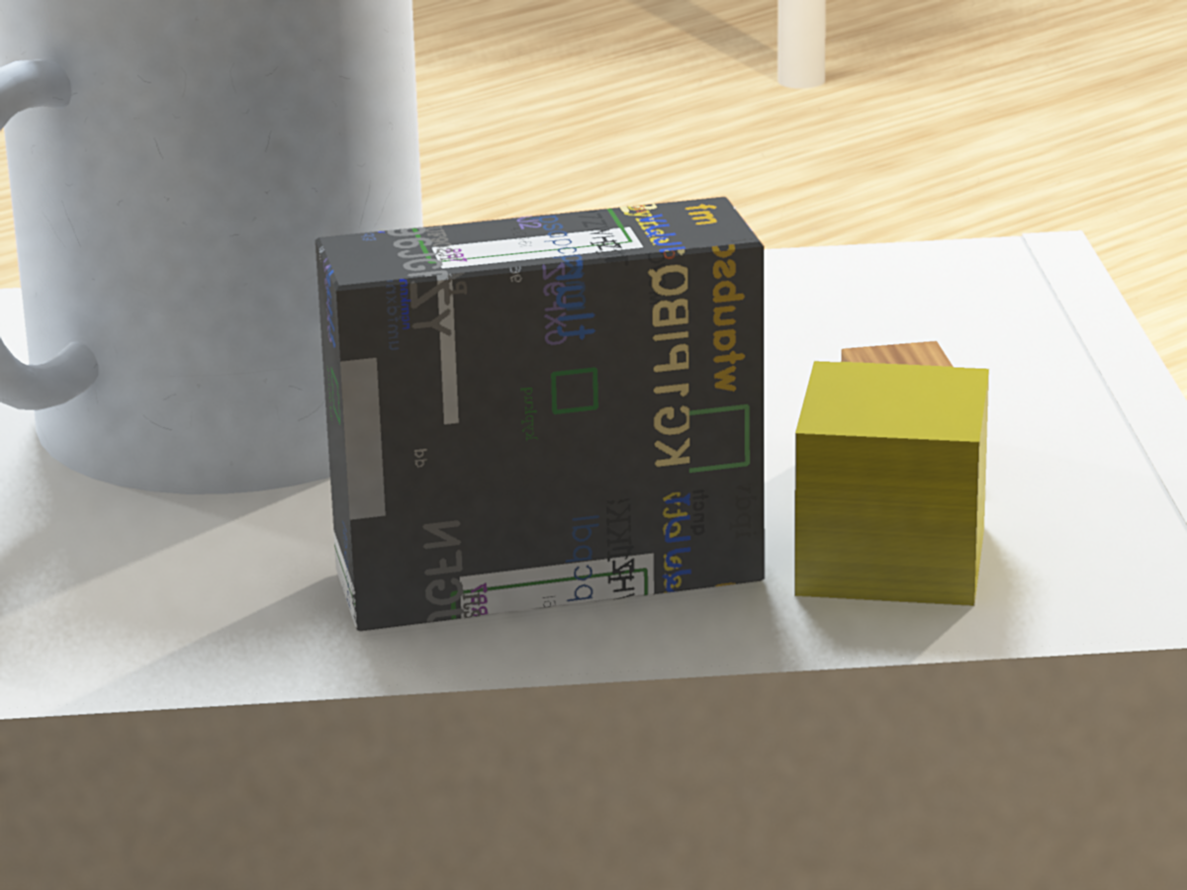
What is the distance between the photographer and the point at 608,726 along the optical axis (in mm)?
627

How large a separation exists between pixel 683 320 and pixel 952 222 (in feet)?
3.55

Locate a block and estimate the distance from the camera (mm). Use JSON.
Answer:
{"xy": [890, 483], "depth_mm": 640}

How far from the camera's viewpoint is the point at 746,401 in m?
0.64

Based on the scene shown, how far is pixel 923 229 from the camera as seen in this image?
1687 millimetres

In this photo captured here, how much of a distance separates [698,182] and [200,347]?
1087 mm

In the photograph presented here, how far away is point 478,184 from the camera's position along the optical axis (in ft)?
5.79

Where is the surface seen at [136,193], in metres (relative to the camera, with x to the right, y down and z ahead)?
(-0.097, -0.053, 0.676)

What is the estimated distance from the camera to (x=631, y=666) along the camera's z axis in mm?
629

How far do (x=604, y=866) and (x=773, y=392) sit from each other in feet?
0.49

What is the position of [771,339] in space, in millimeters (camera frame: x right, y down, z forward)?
(43, -26, 776)

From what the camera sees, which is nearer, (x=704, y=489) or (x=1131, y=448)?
(x=704, y=489)

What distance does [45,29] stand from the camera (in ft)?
2.20

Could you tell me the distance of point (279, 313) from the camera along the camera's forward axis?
0.69 m

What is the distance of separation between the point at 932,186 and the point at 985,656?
1137mm

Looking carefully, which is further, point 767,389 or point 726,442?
point 767,389

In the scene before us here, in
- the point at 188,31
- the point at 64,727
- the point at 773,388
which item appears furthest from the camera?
the point at 773,388

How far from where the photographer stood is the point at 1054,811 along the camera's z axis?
64.4cm
